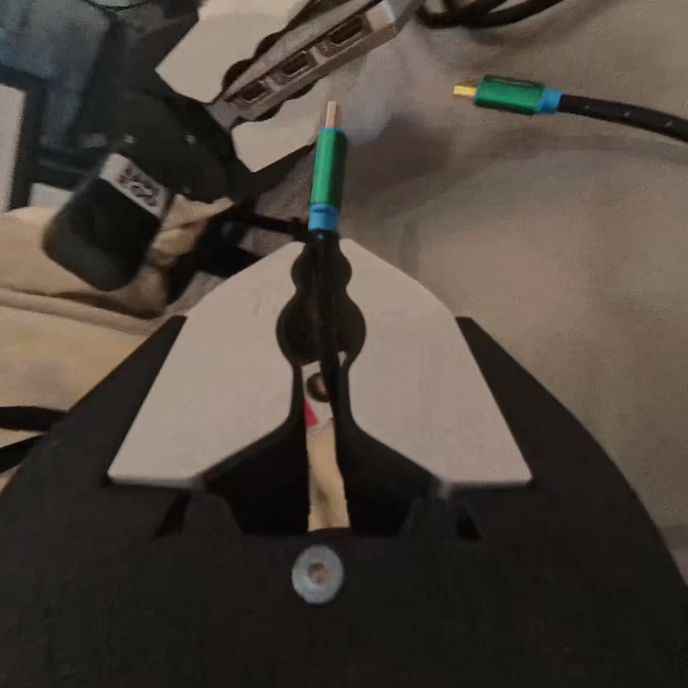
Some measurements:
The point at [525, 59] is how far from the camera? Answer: Roughly 21.3 centimeters.
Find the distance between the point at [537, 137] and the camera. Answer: Roughly 20.8 centimeters.
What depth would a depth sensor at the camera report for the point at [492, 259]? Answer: Roughly 22.4 centimeters.
